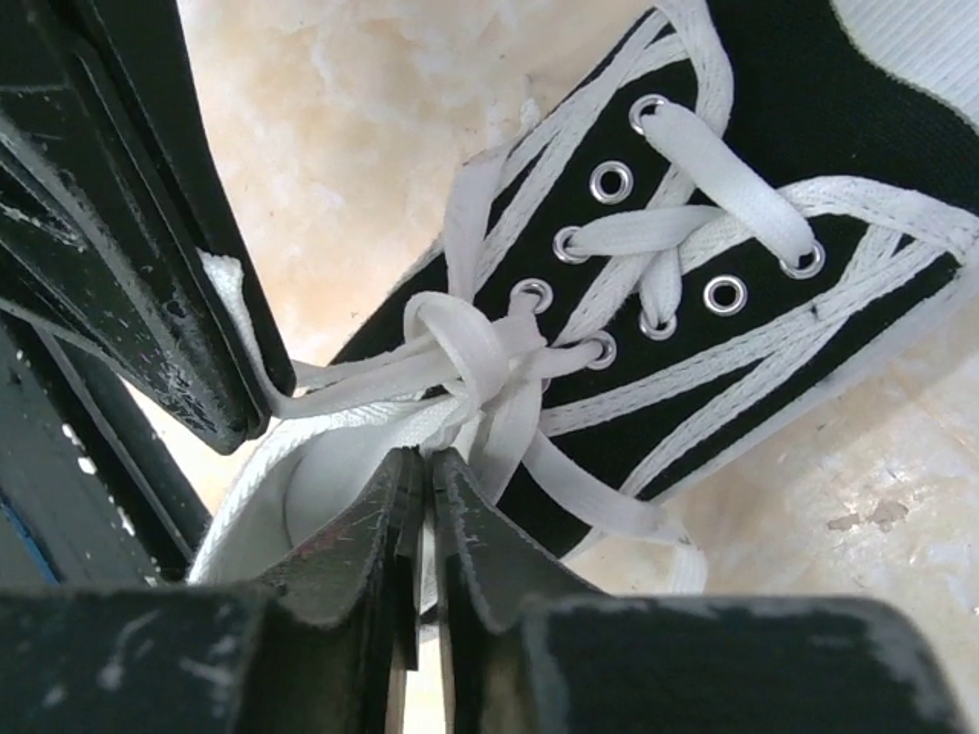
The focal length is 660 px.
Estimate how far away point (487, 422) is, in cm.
13.1
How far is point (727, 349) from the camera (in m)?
0.138
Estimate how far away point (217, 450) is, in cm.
10.6
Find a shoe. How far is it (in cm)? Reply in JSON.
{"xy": [787, 179], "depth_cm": 13.2}
